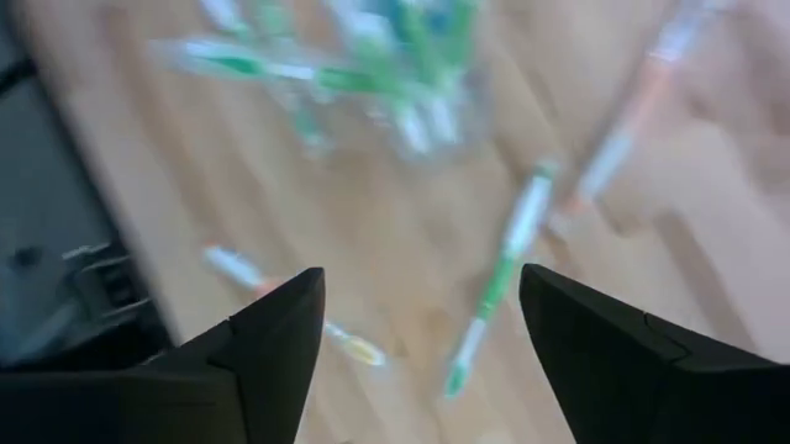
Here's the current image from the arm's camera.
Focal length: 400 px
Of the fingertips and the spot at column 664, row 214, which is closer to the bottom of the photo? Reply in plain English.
The fingertips are closer to the bottom edge than the spot at column 664, row 214.
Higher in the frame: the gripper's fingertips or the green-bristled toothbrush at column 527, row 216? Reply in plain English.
The green-bristled toothbrush at column 527, row 216 is higher in the frame.
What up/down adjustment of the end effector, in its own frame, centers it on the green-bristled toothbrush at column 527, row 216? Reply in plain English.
The gripper's vertical error to the green-bristled toothbrush at column 527, row 216, expressed in its own frame, is 4.3 cm down.
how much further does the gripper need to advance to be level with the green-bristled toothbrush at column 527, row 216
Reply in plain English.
For the fingertips to be even with the green-bristled toothbrush at column 527, row 216, the arm must advance 17.4 cm.
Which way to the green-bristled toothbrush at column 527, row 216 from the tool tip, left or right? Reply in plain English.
To center on the green-bristled toothbrush at column 527, row 216, the arm must translate right.
